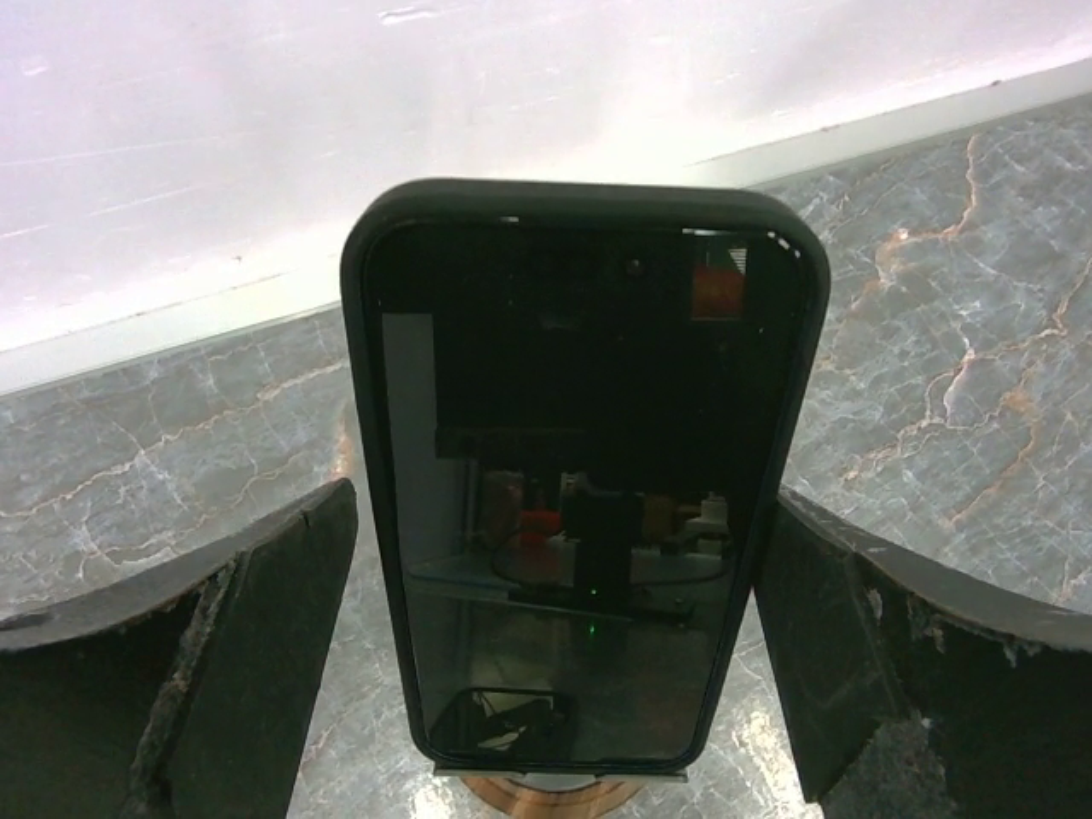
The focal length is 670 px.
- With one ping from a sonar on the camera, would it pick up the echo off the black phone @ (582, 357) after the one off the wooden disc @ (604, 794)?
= no
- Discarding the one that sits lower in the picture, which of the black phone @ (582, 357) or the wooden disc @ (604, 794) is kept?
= the black phone
